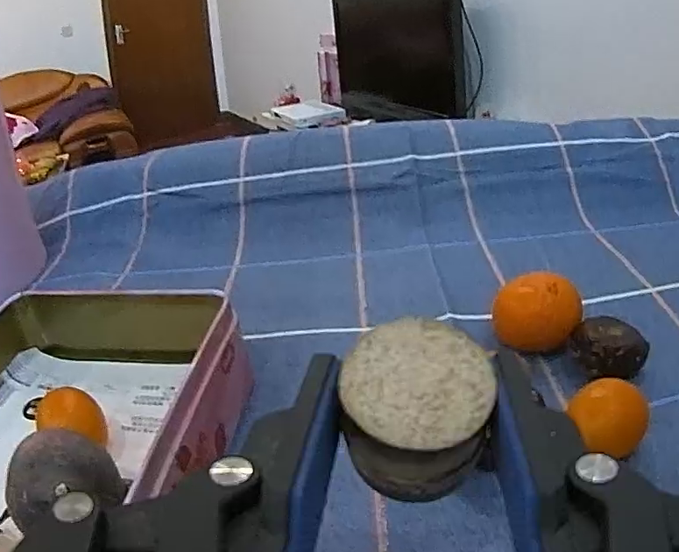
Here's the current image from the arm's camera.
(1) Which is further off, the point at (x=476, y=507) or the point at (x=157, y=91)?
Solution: the point at (x=157, y=91)
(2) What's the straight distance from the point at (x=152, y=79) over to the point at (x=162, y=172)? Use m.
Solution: 4.035 meters
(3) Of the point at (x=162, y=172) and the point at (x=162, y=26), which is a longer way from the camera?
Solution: the point at (x=162, y=26)
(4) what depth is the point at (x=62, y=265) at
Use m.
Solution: 0.421 meters
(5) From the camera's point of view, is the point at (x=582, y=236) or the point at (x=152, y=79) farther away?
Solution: the point at (x=152, y=79)
